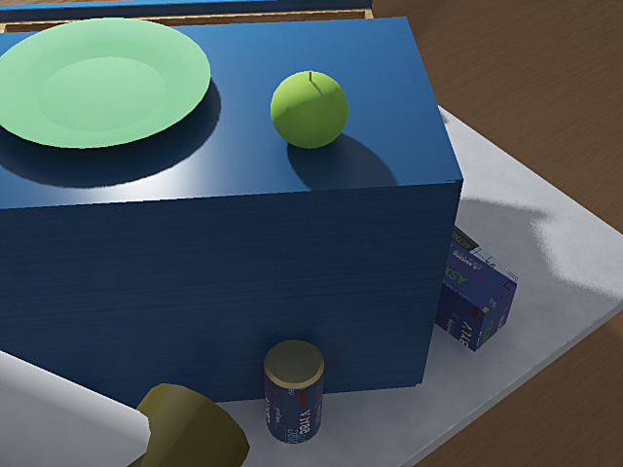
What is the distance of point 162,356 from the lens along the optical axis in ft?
3.060

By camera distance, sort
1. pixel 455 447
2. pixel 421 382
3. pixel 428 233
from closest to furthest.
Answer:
pixel 428 233 → pixel 421 382 → pixel 455 447

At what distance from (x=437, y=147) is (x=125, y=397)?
47.1cm

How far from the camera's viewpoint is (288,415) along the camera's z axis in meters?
0.926

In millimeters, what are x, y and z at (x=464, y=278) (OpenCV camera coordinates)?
(194, 57, 1051)

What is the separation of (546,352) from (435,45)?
1.983m

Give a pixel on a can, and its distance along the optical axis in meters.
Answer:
(293,390), 0.889 meters

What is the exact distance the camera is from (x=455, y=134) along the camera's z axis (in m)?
1.384

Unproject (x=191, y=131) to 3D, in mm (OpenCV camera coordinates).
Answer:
(-121, -102, 833)

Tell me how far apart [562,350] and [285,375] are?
41.1cm

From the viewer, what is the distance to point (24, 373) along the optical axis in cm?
41.9

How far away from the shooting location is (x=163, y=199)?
76.4 cm

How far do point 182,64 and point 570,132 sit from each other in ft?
6.278

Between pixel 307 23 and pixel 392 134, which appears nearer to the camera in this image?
pixel 392 134

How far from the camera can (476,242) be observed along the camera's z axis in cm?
121.0

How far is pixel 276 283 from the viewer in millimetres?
865

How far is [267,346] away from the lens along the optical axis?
3.087 ft

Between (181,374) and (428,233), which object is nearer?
(428,233)
